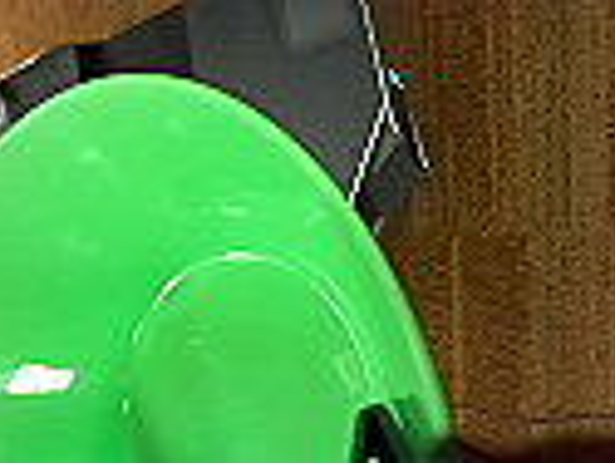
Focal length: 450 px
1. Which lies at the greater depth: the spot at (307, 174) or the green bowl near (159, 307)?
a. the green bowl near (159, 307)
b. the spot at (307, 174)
a. the green bowl near (159, 307)
